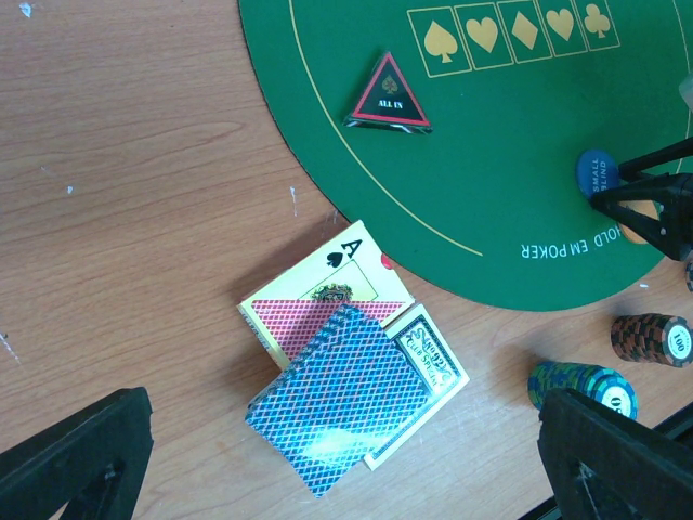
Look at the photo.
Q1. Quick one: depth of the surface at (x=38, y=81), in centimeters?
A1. 23.9 cm.

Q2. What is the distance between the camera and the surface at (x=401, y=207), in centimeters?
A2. 30.5 cm.

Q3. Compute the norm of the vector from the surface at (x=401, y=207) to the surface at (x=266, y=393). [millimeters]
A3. 158 mm.

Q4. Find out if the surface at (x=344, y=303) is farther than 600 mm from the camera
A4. No.

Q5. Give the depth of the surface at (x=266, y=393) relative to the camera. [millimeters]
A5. 227 mm.

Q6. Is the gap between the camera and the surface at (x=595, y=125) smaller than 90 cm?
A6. Yes.

